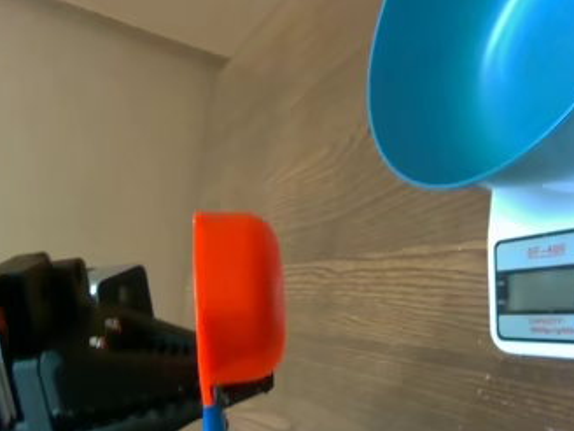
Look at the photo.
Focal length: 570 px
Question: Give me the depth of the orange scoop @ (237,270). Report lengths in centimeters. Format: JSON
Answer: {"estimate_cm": 18}

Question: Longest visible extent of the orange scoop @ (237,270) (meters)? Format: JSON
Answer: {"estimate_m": 0.05}

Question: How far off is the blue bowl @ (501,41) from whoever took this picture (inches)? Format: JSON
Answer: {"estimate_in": 12}

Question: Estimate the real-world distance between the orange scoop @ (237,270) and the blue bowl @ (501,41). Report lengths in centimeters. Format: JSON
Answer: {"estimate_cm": 23}

